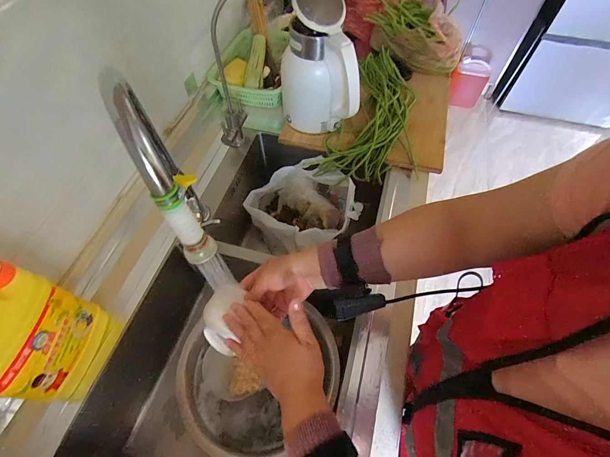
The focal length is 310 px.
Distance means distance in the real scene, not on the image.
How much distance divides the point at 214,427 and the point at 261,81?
770 mm

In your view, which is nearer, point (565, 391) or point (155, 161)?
point (565, 391)

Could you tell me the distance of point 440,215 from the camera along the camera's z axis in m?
0.389

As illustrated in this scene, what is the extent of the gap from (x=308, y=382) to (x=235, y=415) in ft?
0.950

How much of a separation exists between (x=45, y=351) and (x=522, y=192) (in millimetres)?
614

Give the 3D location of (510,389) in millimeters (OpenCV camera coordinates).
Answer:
(170, 133, 257)

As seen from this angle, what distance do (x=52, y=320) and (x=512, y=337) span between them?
1.777 ft

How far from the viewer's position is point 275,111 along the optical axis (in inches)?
31.96

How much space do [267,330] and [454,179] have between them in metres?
1.746

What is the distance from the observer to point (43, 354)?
1.347 ft

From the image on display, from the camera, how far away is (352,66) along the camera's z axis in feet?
1.964

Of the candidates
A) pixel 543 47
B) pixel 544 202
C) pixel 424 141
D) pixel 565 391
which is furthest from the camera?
pixel 543 47

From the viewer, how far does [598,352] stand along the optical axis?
196 mm

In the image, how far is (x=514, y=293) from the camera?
0.272 meters

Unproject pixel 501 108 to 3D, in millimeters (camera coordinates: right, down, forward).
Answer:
(1179, -718, 1857)

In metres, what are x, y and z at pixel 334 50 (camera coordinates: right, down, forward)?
(0.056, -0.333, 0.582)

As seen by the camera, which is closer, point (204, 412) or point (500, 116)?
point (204, 412)

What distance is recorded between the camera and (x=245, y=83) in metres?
0.796

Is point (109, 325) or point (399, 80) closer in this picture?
point (109, 325)

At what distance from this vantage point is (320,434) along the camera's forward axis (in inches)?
12.37

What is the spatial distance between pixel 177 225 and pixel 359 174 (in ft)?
1.536

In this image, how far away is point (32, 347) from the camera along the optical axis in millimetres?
397

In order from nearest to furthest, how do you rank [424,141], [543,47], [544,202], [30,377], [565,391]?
[565,391] → [544,202] → [30,377] → [424,141] → [543,47]
